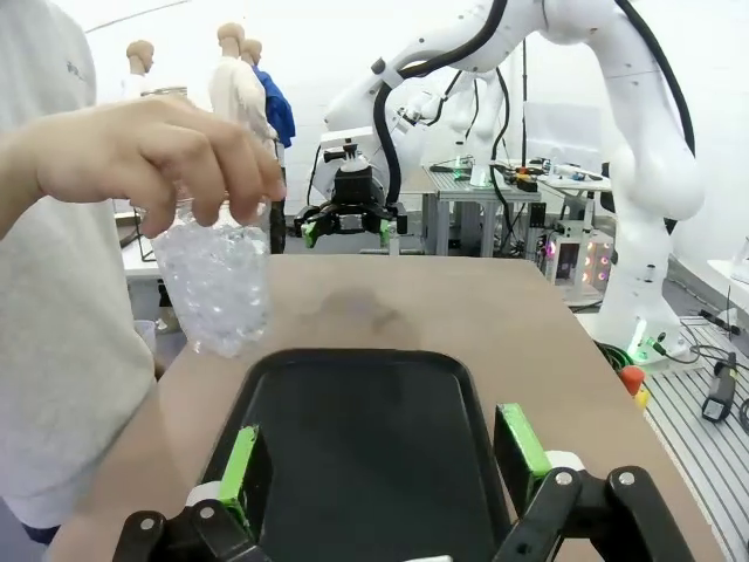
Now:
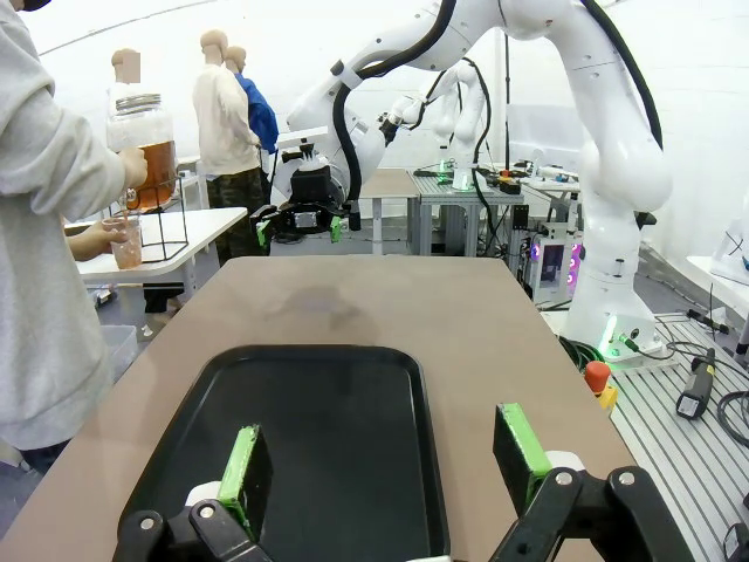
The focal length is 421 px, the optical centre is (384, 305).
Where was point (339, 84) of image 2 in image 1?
[381, 83]
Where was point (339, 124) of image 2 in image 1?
[380, 124]
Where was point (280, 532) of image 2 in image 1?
[347, 542]
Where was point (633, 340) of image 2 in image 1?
[660, 343]
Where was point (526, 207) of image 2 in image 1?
[543, 205]
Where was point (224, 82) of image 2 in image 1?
[241, 75]
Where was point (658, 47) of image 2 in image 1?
[673, 47]
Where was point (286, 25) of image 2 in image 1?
[300, 18]
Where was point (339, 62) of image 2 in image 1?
[381, 61]
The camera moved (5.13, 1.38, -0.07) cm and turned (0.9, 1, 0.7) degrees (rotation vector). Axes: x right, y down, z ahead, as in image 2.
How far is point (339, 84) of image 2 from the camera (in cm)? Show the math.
In image 1: (381, 83)
Lens distortion: too large to triangulate
Depth ≈ 62.5 cm
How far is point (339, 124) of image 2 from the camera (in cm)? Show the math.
In image 1: (380, 124)
Lens distortion: too large to triangulate
Depth ≈ 63.0 cm
